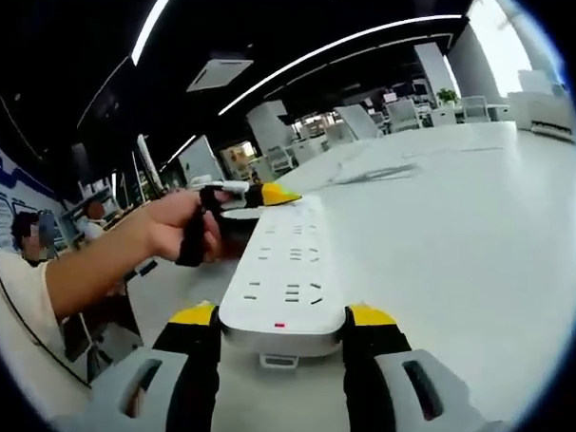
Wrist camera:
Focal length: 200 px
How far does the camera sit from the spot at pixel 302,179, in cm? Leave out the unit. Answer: 58.2
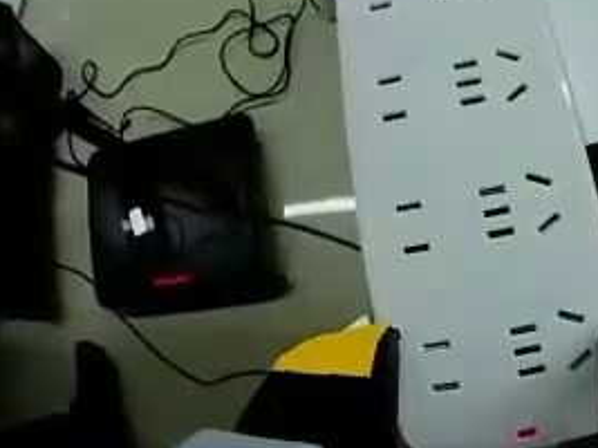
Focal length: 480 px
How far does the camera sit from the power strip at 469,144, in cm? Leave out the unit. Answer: 13.3
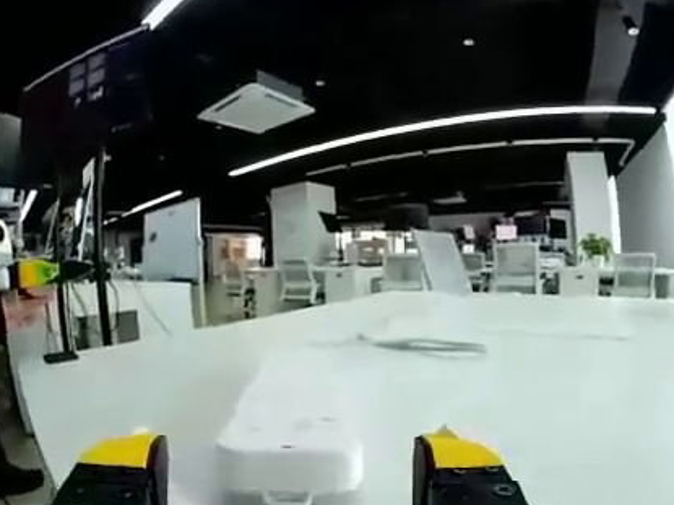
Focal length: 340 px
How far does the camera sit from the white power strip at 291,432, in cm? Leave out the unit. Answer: 15.0
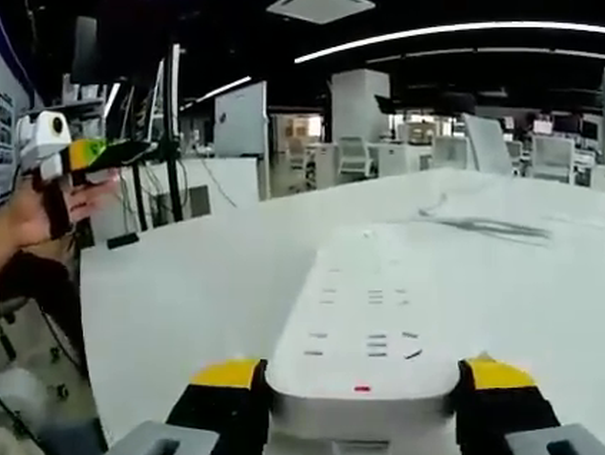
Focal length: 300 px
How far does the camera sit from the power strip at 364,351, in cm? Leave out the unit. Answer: 10.0
